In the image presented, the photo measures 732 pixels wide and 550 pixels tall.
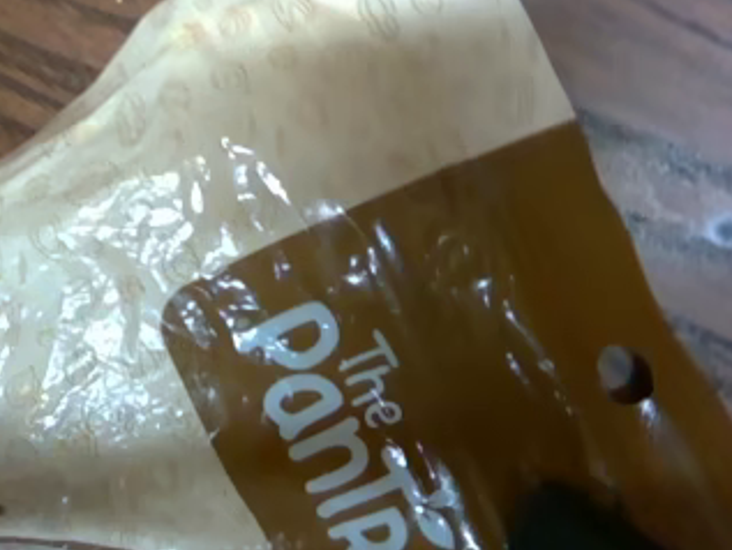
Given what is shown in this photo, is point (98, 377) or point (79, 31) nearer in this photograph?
point (98, 377)

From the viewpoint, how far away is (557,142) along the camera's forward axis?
0.359 ft

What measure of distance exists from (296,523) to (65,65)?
83mm

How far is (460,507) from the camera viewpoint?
0.102 metres

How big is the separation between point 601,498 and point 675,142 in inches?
1.93

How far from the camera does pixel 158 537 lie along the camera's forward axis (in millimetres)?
100

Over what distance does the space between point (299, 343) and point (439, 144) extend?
33mm

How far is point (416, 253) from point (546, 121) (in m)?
0.026

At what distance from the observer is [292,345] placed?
10.0 cm

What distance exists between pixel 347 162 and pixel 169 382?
3.8 centimetres

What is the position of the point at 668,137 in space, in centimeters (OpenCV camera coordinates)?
(4.0, -1.9, 11.2)

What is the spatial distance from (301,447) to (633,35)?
0.073 m

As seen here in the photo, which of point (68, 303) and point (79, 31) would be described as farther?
point (79, 31)

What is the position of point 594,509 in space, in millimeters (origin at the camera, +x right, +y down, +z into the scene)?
(24, 26, 90)

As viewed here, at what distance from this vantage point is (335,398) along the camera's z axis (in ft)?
0.331

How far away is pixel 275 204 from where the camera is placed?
100 mm

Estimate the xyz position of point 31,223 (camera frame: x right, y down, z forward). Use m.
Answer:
(-0.047, -0.007, 0.100)

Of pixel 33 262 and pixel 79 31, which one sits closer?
pixel 33 262

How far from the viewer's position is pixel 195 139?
100 millimetres

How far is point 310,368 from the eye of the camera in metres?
0.101

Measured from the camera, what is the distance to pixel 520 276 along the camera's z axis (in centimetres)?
10.5
